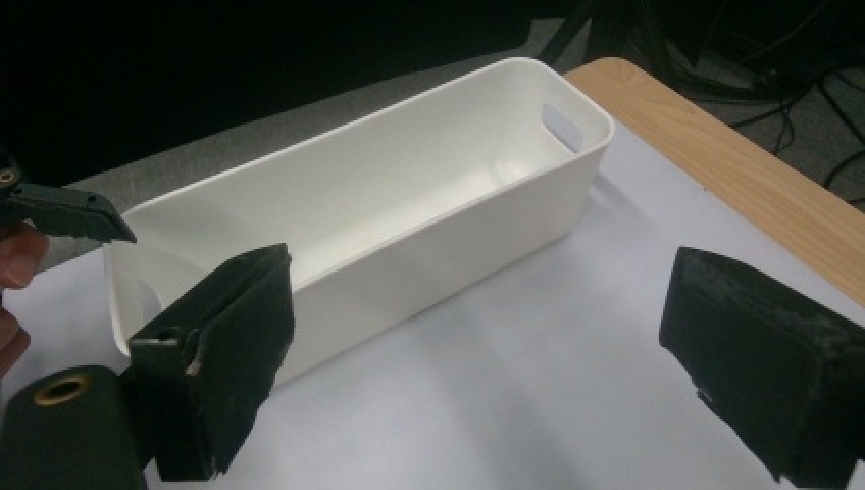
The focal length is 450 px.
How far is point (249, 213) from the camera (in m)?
0.278
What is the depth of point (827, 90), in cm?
136.9
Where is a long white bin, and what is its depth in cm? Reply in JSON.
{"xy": [415, 199], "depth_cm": 34.4}
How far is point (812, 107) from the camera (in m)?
1.330
